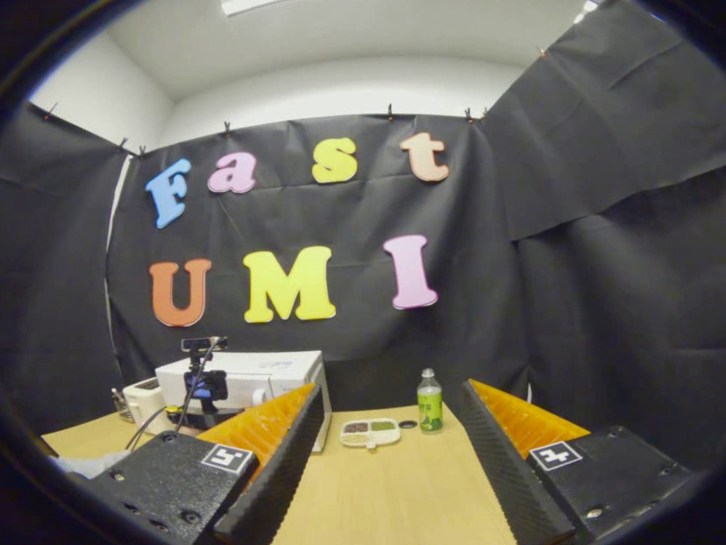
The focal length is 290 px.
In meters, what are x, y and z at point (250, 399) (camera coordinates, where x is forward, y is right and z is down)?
(0.562, -0.271, 0.337)

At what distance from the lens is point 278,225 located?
3.443ft

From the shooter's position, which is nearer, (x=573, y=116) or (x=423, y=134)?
(x=573, y=116)

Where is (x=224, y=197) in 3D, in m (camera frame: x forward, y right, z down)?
(1.053, -0.595, -0.358)

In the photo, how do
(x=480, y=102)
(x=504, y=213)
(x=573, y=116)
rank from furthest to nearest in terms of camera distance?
(x=480, y=102)
(x=504, y=213)
(x=573, y=116)

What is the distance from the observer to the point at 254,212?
1046mm

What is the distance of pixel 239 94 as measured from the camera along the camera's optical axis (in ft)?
3.857

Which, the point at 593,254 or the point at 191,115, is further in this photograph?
the point at 191,115

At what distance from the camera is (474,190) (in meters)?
1.033

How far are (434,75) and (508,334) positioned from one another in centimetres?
167.7

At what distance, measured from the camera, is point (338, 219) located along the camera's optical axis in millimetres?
1053

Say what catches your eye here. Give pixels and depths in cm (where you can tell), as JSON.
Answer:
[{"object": "wooden table", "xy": [387, 498]}, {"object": "tray", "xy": [369, 431], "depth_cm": 66.7}, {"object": "microwave", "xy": [255, 376], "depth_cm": 58.2}]

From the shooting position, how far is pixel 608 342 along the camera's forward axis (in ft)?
1.701

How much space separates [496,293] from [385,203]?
571 millimetres

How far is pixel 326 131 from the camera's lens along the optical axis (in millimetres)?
1108

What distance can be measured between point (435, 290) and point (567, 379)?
601mm

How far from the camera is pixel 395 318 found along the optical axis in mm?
973

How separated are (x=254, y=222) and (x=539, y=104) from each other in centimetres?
120.0
